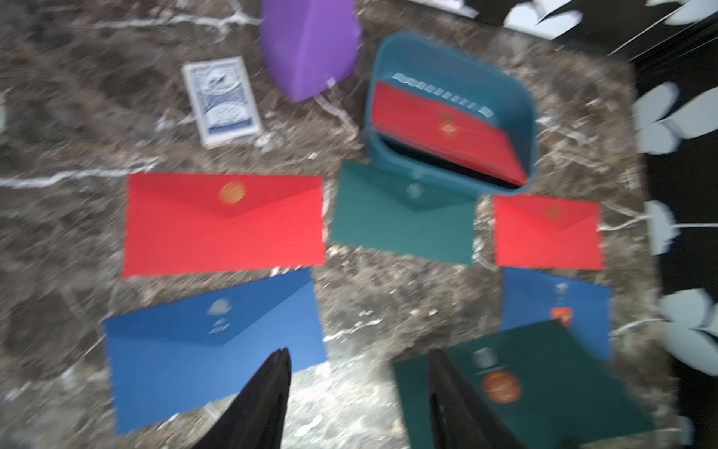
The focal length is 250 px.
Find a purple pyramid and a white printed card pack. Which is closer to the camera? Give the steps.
Purple pyramid: pixel (309, 46), depth ≈ 26.7 cm
White printed card pack: pixel (221, 100), depth ≈ 30.1 cm
Comparison: 26.7 < 30.1
Closer: purple pyramid
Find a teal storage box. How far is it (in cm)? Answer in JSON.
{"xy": [455, 62], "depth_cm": 34.2}
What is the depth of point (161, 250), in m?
0.28
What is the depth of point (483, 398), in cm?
25.1
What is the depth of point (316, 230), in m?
0.33
